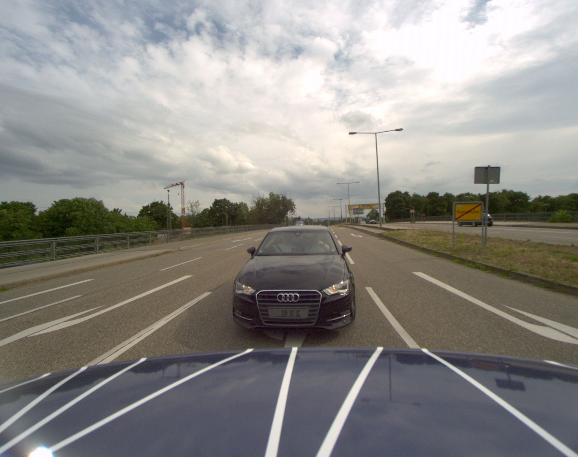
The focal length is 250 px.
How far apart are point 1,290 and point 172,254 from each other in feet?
25.1

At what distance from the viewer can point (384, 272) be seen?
24.3ft

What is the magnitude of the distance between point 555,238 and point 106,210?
87.3 metres

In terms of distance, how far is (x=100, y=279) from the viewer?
8811 millimetres

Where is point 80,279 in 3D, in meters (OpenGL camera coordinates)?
(-7.20, -1.76, -9.03)

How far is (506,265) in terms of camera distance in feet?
22.2

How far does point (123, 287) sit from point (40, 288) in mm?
2945

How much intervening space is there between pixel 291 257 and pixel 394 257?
6163mm

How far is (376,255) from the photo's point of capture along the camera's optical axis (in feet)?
34.7

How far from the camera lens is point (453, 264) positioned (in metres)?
8.24

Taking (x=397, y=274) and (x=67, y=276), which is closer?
(x=397, y=274)

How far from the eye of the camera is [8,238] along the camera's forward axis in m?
62.0

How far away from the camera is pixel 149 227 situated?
7204 centimetres

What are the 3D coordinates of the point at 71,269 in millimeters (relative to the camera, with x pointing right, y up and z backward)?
(-8499, -1603, -10166)

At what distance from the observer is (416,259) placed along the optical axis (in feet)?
30.2

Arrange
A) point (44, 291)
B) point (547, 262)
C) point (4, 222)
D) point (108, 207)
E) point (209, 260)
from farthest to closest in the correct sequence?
point (108, 207) → point (4, 222) → point (209, 260) → point (44, 291) → point (547, 262)

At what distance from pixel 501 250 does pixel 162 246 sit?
63.6 feet

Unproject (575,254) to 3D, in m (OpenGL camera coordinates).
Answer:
(8.07, -0.72, -6.88)

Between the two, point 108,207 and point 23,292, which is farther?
point 108,207

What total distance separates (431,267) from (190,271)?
813cm

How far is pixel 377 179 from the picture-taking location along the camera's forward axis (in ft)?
86.1

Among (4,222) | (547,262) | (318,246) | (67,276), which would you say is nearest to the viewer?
(318,246)

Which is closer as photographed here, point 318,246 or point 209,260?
point 318,246
